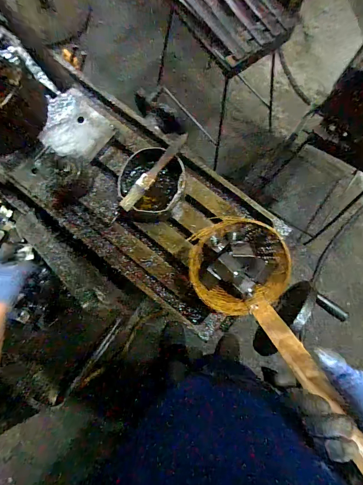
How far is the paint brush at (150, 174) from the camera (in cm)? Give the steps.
Opposite edges: (186, 132), (122, 209)
Real size across the view ≈ 15.6 cm
Apparent size = √((186 - 122)² + (209 - 132)²) = 100 px
Focal length ≈ 290 px
Distance = focal length × real size / apparent size = 290 × 15.6 / 100 = 45.2 cm
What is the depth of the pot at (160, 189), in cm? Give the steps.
Opposite edges: (151, 147), (151, 222)
Real size across the view ≈ 12.4 cm
Apparent size = 222 - 147 = 75 px
Distance = focal length × real size / apparent size = 290 × 12.4 / 75 = 47.9 cm
